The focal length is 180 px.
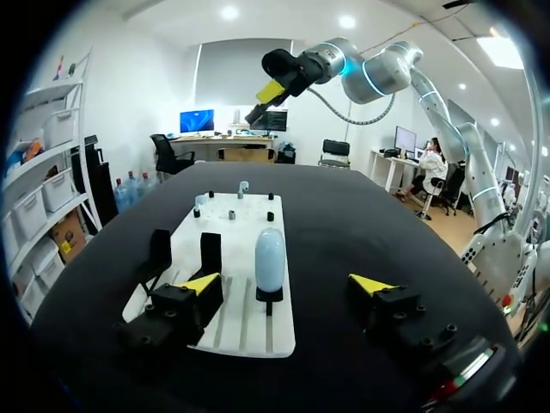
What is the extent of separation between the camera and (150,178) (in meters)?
1.544

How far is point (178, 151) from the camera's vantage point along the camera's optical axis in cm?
243.3

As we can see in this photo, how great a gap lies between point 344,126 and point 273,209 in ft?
9.143

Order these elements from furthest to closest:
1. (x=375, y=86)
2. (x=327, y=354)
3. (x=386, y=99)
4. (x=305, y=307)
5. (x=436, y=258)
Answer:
(x=386, y=99) > (x=375, y=86) > (x=436, y=258) > (x=305, y=307) > (x=327, y=354)

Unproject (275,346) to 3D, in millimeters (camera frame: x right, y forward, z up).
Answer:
(-6, 108, -103)

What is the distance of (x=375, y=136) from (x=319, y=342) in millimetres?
2967

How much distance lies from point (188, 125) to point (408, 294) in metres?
3.102

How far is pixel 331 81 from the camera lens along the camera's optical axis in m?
2.276

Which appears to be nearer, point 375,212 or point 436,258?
point 436,258

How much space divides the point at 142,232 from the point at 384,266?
36.1cm

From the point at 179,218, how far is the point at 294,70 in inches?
12.67

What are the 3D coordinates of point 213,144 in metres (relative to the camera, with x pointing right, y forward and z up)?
(-1.051, 2.449, 0.988)

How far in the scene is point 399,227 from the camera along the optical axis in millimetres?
301

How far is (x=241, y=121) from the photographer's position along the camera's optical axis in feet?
8.424

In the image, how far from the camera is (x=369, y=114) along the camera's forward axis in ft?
7.691

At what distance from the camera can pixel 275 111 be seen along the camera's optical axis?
234.6cm

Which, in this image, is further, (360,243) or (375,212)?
(375,212)

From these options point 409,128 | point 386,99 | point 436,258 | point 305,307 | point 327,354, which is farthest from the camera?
point 409,128

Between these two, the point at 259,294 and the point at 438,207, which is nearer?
the point at 259,294

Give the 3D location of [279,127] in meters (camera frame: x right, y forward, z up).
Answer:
(-0.057, 2.445, 1.195)

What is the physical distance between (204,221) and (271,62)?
316 millimetres

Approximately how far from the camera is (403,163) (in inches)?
75.33

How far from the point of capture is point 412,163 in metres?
1.932
